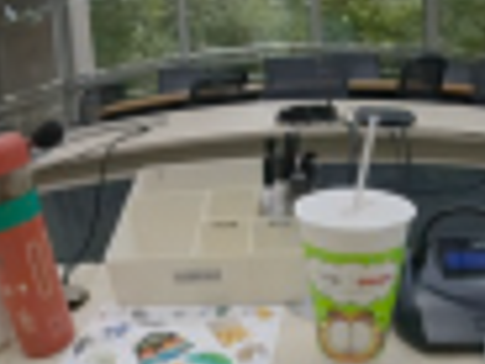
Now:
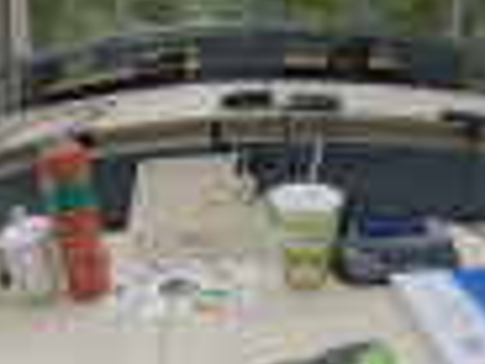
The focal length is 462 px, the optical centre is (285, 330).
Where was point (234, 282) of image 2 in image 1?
[244, 343]
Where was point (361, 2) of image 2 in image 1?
[431, 29]
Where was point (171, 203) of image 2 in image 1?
[171, 222]
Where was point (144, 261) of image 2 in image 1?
[129, 304]
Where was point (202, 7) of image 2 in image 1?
[272, 34]
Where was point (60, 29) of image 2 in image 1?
[131, 54]
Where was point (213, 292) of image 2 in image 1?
[208, 359]
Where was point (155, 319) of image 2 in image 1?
out of view
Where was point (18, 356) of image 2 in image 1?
out of view
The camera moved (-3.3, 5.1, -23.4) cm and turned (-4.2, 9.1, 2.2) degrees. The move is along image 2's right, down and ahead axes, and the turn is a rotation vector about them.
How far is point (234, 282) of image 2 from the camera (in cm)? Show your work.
In image 1: (244, 343)
Lens distortion: small
With the camera's turn undone = (244, 343) rotated by (4.2, -9.1, -2.2) degrees = (168, 312)
Disparity in x = 168 - 234 = -66 px
Pixels from centre = 168 - 285 = -117 px
Depth = (focal length * move right - pixels from centre * move ahead) / disparity = (462 * (-3.3) - (-117) * (-23.4)) / (-66) = (-1524.6 - 2737.8) / (-66) = -4262.4 / (-66) = 64.6 cm
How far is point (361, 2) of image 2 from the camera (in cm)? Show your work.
In image 1: (431, 29)
Lens distortion: too large to triangulate
Estimated depth ≈ 424.8 cm
